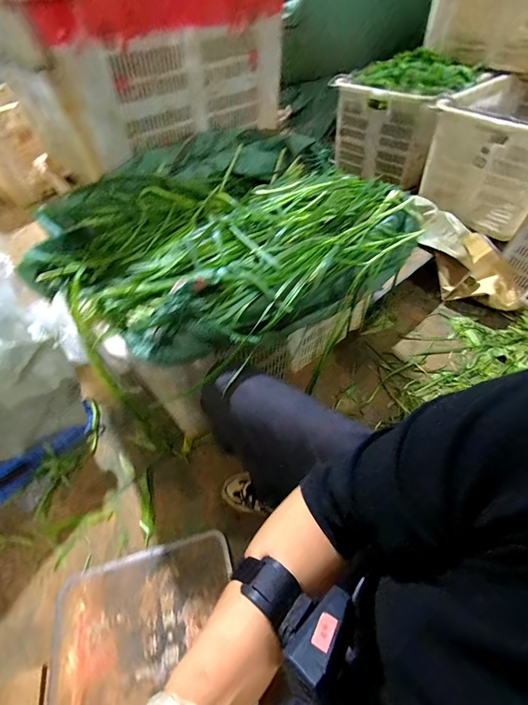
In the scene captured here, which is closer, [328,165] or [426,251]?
[328,165]

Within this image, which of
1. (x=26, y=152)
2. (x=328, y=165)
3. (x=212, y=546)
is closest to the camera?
(x=212, y=546)

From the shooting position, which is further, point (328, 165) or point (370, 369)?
point (370, 369)

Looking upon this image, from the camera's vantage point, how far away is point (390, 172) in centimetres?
147.9

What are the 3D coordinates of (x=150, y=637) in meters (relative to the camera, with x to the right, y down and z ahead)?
(-0.206, 0.516, 0.597)

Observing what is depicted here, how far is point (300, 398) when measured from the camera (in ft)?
1.671

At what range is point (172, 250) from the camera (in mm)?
611

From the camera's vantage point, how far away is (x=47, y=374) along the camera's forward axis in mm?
781

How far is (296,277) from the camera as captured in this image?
561 millimetres

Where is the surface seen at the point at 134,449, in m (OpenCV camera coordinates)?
(-0.361, 0.269, 0.918)

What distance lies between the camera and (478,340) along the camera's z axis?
1125 mm

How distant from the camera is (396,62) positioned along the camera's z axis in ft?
4.698

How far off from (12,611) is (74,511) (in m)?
0.208

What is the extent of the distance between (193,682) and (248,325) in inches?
15.50

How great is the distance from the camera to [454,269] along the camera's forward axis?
47.01 inches

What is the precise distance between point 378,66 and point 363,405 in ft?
4.849

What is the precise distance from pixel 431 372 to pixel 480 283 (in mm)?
403

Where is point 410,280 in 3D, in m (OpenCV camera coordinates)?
(0.543, -0.266, 1.223)

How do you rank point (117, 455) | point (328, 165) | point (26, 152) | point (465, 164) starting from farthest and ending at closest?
point (26, 152) > point (465, 164) > point (117, 455) > point (328, 165)

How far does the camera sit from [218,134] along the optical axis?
0.874 metres

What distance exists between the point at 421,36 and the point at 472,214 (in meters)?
0.877

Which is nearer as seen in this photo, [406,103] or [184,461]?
[184,461]

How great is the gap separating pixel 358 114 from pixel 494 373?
3.893 ft
